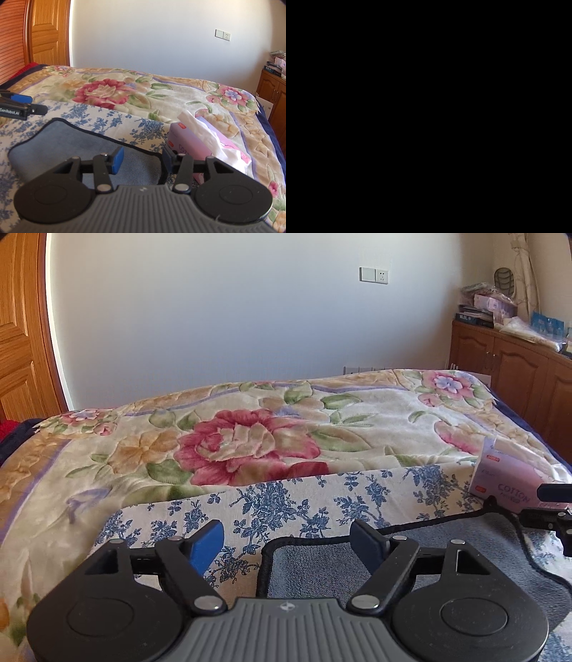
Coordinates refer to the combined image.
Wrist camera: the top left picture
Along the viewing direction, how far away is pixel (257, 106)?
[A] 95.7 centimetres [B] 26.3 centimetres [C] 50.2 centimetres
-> C
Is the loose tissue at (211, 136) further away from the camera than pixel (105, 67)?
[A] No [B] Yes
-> A
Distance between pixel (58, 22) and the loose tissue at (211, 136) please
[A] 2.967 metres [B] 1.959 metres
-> B
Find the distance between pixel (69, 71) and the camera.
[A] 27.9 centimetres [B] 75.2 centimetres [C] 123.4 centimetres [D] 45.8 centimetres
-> B
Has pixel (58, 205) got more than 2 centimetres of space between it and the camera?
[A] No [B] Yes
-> B
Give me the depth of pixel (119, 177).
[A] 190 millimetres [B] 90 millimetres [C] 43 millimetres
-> A
